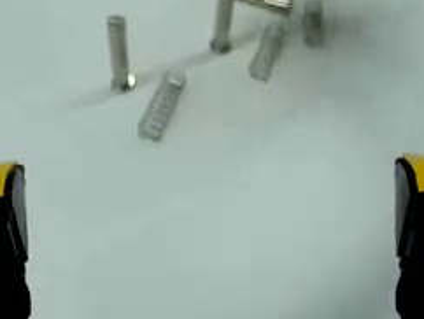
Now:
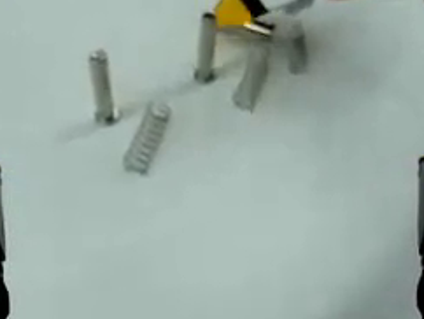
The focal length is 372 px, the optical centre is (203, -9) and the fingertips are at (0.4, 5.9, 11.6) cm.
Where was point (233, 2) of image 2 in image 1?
out of view
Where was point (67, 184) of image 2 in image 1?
[81, 152]
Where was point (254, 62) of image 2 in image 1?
[270, 34]
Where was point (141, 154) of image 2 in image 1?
[156, 121]
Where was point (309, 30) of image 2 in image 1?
[327, 5]
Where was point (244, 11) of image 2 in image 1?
out of view
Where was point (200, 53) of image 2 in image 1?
[217, 23]
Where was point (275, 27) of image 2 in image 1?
[294, 0]
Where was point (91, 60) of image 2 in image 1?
[109, 25]
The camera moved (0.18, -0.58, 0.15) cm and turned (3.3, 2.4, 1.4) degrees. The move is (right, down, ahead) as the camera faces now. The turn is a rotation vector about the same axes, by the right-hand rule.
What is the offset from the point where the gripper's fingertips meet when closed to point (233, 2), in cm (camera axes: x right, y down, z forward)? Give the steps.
In image 1: out of view, so can't triangulate
Depth ≈ 30.7 cm
Right of the camera = (x - centre x) * depth / focal length = (233 - 203) * 30.7 / 372 = 2.5 cm
Down from the camera = (y - centre y) * depth / focal length = (2 - (-9)) * 30.7 / 372 = 0.9 cm
Offset = (right, down, depth) - fingertips = (2.5, 0.9, 30.7) - (0.4, 5.9, 11.6) = (2.1, -5.0, 19.1) cm
Between the fingers? no
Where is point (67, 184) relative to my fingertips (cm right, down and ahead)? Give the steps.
In image 1: (81, 152)
Lens distortion: too large to triangulate
Depth ≈ 19.3 cm
Right of the camera ≈ -8.3 cm
Down from the camera ≈ 11.7 cm
Offset = (right, down, depth) - fingertips = (-8.3, 11.7, 19.3) - (0.4, 5.9, 11.6) = (-8.7, 5.8, 7.7) cm
Between the fingers? no
